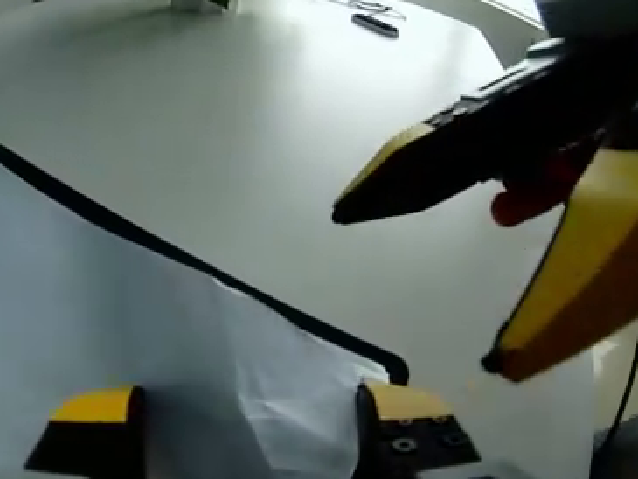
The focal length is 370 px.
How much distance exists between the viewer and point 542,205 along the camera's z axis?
13.7 centimetres

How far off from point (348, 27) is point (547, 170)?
61.9cm

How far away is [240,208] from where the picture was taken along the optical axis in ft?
0.677

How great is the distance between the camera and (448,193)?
5.14 inches

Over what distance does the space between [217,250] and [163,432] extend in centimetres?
9.8

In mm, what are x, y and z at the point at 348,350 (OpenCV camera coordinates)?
(14, 47, 152)

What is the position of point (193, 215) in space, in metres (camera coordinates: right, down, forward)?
(-0.069, -0.013, 0.194)

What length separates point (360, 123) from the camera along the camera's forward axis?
317mm

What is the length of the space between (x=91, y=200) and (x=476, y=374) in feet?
0.750

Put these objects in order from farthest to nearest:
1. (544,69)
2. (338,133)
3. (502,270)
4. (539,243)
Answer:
1. (338,133)
2. (539,243)
3. (502,270)
4. (544,69)

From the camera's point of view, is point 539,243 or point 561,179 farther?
point 539,243

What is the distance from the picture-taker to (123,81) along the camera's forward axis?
300 mm

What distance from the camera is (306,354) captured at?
0.462ft

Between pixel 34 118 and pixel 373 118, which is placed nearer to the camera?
pixel 34 118

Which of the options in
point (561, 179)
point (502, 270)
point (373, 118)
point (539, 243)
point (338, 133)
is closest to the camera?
point (561, 179)

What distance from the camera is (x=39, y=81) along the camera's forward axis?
28.1 cm

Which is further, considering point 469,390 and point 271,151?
point 271,151

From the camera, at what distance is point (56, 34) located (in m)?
0.403

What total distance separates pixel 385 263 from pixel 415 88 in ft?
1.023

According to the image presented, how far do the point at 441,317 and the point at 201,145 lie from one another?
7.49 inches

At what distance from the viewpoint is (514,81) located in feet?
0.407

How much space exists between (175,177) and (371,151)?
15.2 cm

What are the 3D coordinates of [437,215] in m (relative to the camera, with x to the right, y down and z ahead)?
(0.082, -0.015, 0.243)
